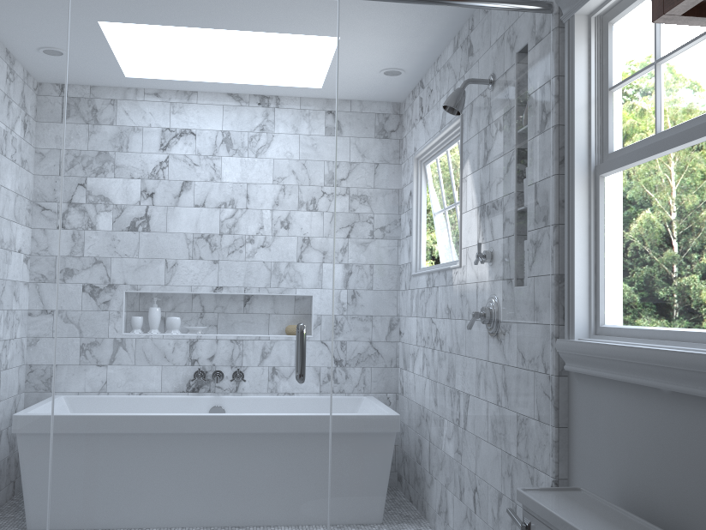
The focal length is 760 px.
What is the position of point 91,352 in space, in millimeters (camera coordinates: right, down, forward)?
(-2123, 712, 6139)

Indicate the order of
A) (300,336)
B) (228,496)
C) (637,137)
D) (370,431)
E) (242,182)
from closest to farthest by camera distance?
(300,336) → (228,496) → (370,431) → (242,182) → (637,137)

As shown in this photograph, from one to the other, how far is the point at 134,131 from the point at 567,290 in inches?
219

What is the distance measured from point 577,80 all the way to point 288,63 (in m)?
5.45

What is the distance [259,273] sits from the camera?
6.62 metres

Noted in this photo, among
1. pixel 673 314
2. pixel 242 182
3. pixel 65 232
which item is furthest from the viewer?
pixel 673 314

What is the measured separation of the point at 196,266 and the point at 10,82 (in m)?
2.35

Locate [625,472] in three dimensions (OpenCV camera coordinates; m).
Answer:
(0.73, 0.56, 2.06)

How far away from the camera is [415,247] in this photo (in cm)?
682

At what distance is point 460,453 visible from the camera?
17.6 ft

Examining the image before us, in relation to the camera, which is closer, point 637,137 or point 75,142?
point 75,142

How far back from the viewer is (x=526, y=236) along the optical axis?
18.8 feet

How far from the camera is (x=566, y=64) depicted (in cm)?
244

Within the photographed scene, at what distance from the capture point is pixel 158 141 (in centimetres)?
705

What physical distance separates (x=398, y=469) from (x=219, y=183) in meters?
2.98

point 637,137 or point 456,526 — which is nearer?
point 456,526

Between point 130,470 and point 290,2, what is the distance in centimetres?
409

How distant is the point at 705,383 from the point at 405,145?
6006 millimetres

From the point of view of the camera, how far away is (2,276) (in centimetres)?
596

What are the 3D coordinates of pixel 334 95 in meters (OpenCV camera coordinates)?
(-0.18, -1.68, 7.56)

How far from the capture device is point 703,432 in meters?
1.72

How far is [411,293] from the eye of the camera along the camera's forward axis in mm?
6644

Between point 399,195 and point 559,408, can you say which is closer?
point 559,408
